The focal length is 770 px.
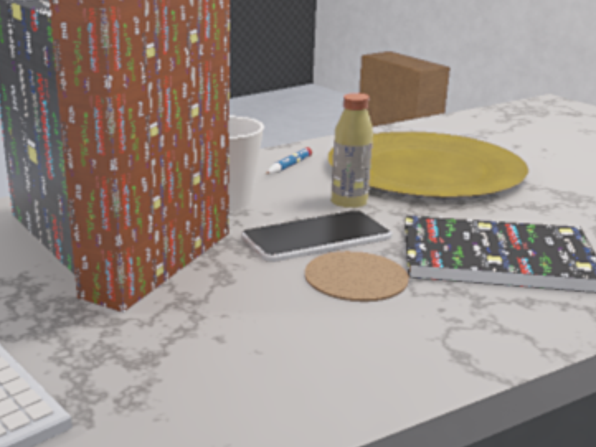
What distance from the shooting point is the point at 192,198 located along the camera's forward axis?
79.9 cm

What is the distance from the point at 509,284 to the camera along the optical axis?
0.809 metres

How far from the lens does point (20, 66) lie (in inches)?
30.41

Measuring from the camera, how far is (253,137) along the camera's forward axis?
923 millimetres

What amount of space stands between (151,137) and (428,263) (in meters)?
0.311

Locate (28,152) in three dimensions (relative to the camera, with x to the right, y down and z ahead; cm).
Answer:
(-29.2, -7.8, 81.5)

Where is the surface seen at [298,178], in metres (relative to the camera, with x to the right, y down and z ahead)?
(-0.001, -0.061, 1.066)

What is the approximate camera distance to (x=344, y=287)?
0.781 meters

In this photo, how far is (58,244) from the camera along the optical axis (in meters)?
0.805

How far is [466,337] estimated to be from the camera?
71.6 cm

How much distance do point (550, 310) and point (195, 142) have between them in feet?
1.236

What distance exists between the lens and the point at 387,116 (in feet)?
8.894

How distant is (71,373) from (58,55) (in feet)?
0.893

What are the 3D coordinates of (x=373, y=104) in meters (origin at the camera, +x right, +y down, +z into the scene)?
(0.260, -0.414, 2.756)

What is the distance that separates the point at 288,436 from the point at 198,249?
30.5cm

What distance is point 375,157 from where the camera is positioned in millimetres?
1143
